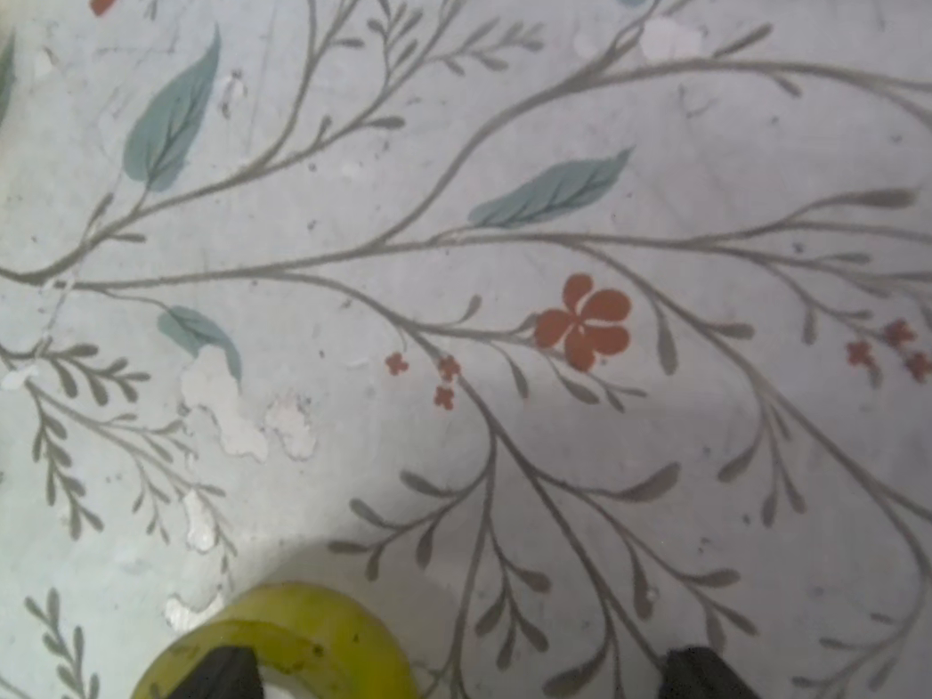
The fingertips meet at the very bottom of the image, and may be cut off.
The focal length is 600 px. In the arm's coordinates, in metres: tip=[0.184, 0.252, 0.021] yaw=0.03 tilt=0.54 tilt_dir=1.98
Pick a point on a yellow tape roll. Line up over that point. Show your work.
Yellow tape roll: pixel (360, 654)
Spot straight below the gripper: (475, 656)
Error right in the image ~ -0.018 m
Error up in the image ~ 0.002 m
Image right, in the arm's axes = (cos(yaw), sin(yaw)) = (cos(0.03), sin(0.03)) = (1.000, 0.030)
Image up, in the arm's axes = (-sin(yaw), cos(yaw)) = (-0.030, 1.000)
Move = error right * image right + error up * image up = -0.018 * (1.000, 0.030) + 0.002 * (-0.030, 1.000) = (-0.018, 0.001) m
Goal = tip + move = (0.184, 0.252) + (-0.018, 0.001) = (0.166, 0.253) m
Length of the move = sqrt((-0.018)**2 + 0.001**2) = 0.018 m
Lined up to begin with (within 0.02 m)? 0.018 < 0.02, so yes
